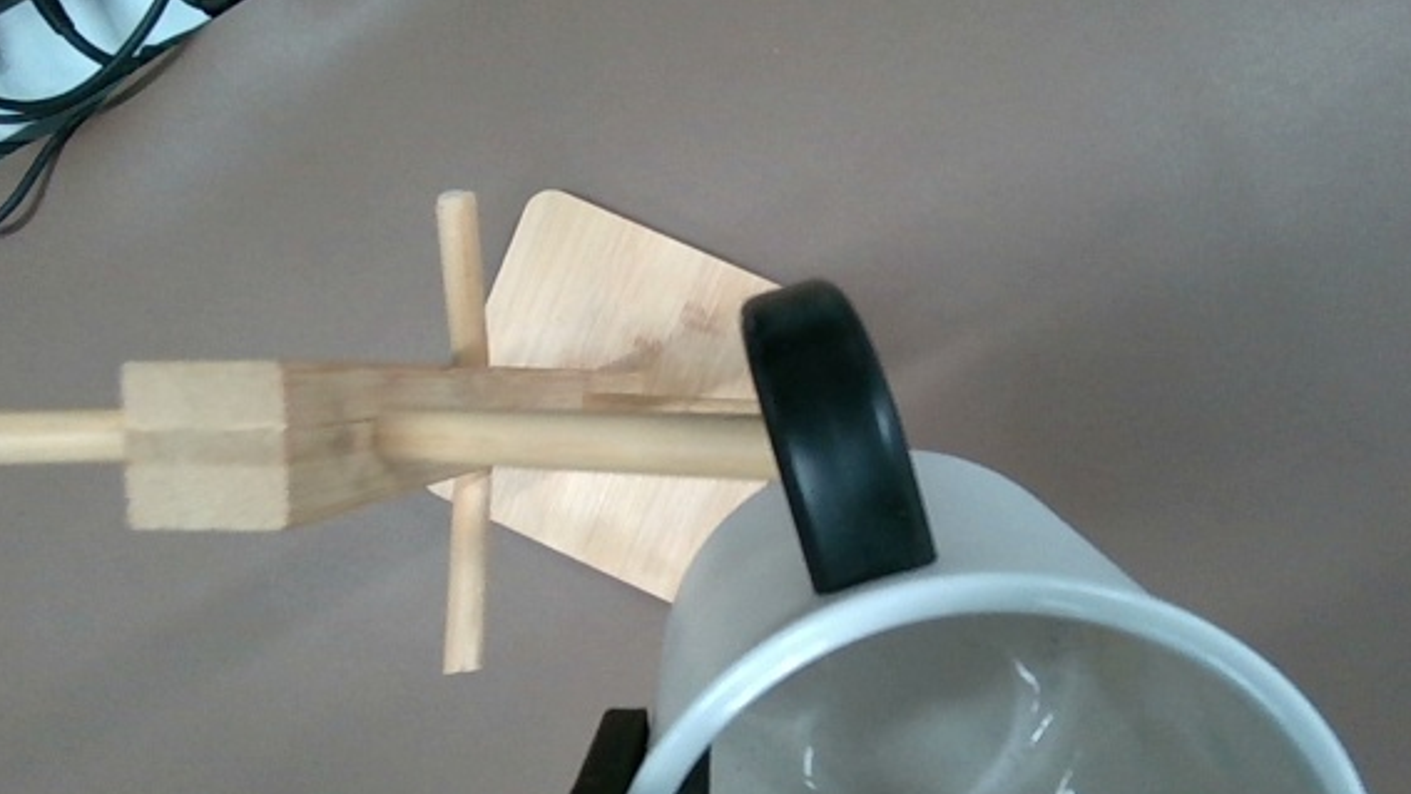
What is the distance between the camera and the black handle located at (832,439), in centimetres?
approximately 11.5 cm
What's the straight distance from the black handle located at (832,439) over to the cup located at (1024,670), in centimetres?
approximately 10.8 cm
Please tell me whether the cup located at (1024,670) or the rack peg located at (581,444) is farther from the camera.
the cup
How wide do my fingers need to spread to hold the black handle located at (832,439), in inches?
approximately 0.6 in
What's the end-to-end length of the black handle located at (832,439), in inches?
approximately 1.5 in
